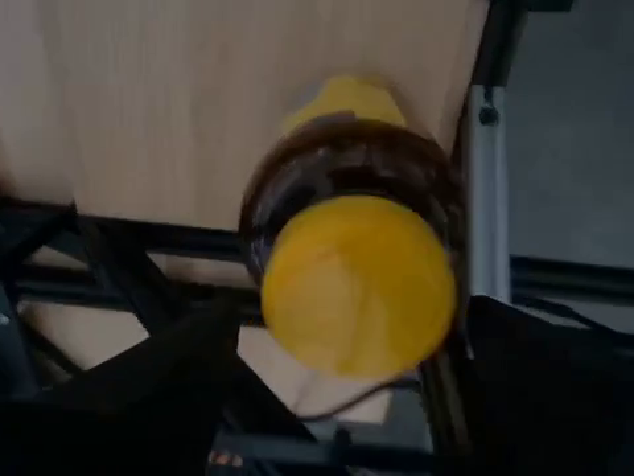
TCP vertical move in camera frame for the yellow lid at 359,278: Up
